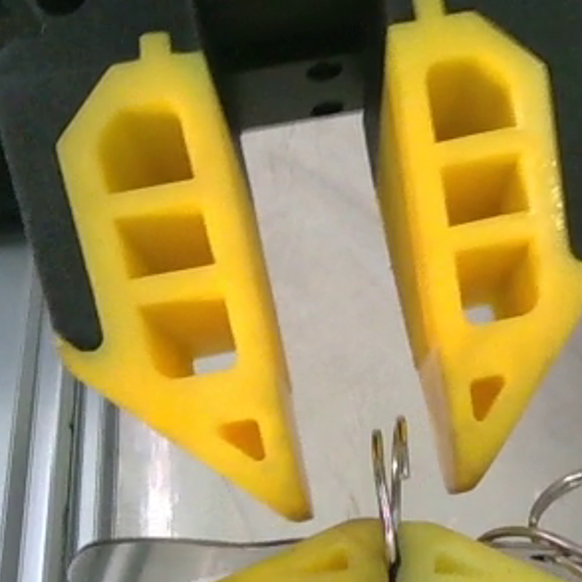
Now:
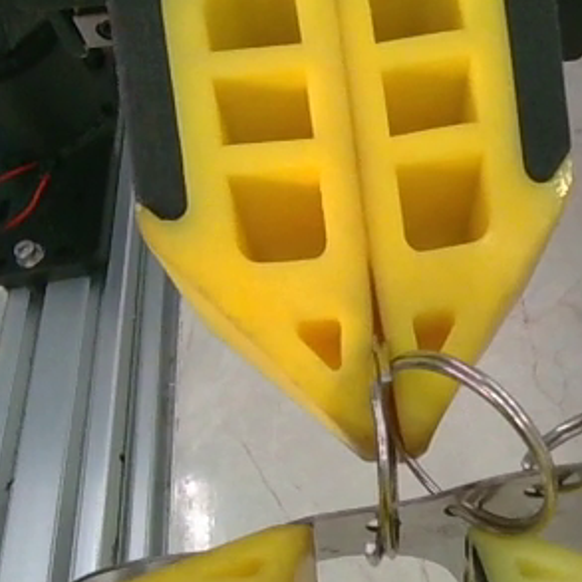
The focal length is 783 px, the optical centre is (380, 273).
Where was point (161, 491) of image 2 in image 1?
[109, 464]
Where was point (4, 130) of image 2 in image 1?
out of view
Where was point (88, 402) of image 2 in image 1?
[35, 373]
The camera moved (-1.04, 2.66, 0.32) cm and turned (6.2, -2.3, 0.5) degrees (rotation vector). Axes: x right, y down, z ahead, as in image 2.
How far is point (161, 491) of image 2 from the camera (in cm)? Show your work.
In image 1: (109, 464)
Lens distortion: small
Without the rotation = (109, 464) rotated by (-6.2, 2.3, -0.5) degrees = (138, 556)
Disparity in y = 556 − 491 = 65 px
Pixels from centre = 556 − 273 = 283 px
Depth = (focal length × move down − pixels from centre × move ahead) ÷ disparity = (783 × 2.66 − 283 × 0.32) ÷ 65 = (2082.78 − 90.56) ÷ 65 = 1992.22 ÷ 65 = 30.6 cm
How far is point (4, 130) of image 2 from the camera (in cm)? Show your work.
In image 1: out of view, so can't triangulate
Depth ≈ 38.3 cm
